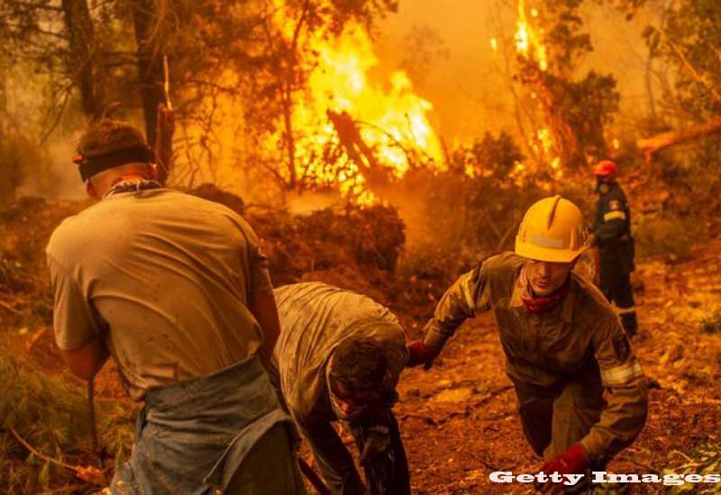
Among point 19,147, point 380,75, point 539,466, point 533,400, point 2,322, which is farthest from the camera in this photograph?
point 380,75

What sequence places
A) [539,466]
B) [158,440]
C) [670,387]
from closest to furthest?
[158,440] → [539,466] → [670,387]

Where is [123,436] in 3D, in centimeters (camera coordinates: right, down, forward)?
(-179, 143, 538)

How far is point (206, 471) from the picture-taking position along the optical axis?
258 cm

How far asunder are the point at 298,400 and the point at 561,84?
16.9 meters

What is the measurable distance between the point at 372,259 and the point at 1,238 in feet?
18.1

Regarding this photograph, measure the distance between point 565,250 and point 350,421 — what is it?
1265 millimetres

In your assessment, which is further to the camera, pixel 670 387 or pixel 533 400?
pixel 670 387

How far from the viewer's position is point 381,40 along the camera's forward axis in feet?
55.6

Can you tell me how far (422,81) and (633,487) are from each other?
19.4 metres

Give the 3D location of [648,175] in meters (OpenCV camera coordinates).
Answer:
(6.02, -1.52, 14.85)

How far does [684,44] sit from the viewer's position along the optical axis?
593 inches

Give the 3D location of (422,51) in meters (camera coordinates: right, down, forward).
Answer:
(2.35, -7.47, 27.08)

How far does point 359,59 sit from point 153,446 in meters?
13.6

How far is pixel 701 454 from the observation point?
402 centimetres

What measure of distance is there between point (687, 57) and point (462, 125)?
1403 cm

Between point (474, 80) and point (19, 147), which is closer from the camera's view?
point (19, 147)

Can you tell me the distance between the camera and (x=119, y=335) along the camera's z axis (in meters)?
2.53

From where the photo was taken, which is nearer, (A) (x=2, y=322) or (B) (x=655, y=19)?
(A) (x=2, y=322)

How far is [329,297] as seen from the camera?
3566 mm

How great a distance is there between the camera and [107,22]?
1138cm

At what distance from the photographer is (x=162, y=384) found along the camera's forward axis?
8.23ft

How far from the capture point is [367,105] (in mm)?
15641
